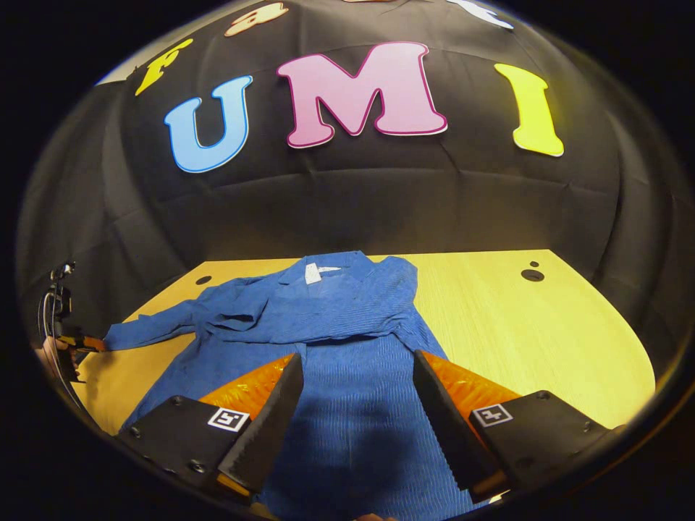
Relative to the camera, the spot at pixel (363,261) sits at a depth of 533mm.
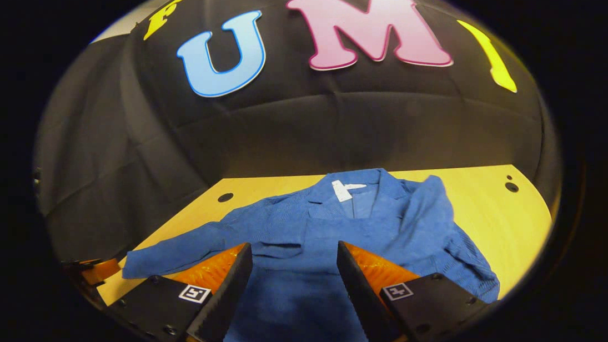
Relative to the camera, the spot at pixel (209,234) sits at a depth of 309mm.
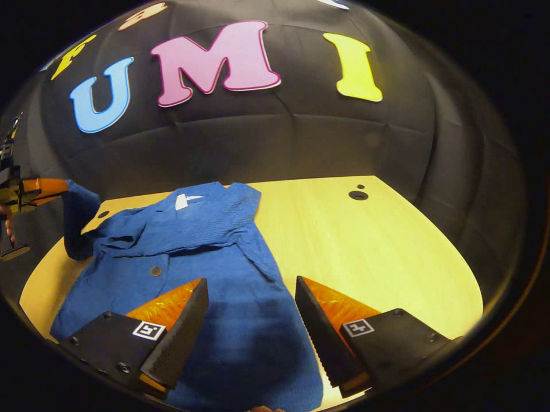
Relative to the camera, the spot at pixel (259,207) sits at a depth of 447mm.
